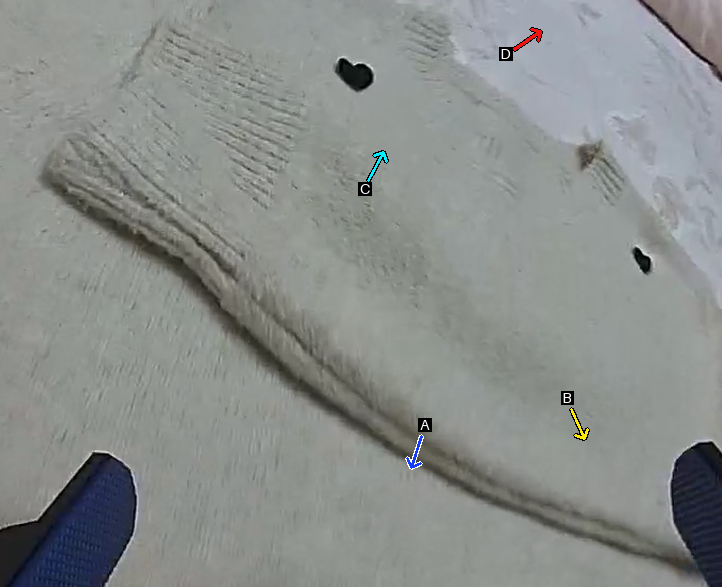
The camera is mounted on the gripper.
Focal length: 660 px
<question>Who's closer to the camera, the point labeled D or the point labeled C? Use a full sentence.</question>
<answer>In the depth comparison of the point labeled D and the point labeled C, the closer one is the point labeled C.</answer>
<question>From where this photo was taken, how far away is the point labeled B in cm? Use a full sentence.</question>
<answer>Along the camera's viewing axis, the point labeled B is 29.1 centimeters out.</answer>
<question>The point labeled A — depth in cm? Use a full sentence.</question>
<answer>From where the picture was taken, the point labeled A is about 21.9 centimeters away.</answer>
